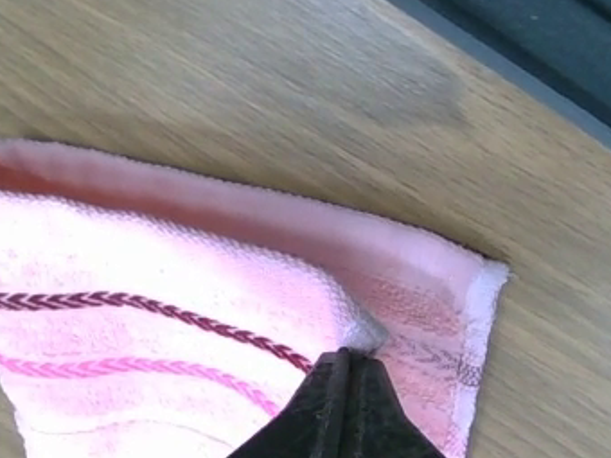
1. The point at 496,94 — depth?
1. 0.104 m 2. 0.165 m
2. 0.165 m
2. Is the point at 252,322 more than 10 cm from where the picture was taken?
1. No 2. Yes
2. Yes
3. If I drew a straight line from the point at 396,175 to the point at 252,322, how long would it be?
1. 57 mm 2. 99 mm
1. 57 mm
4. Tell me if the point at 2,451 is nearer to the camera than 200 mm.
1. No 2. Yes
1. No
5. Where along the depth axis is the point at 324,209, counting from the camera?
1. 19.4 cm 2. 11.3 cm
1. 19.4 cm
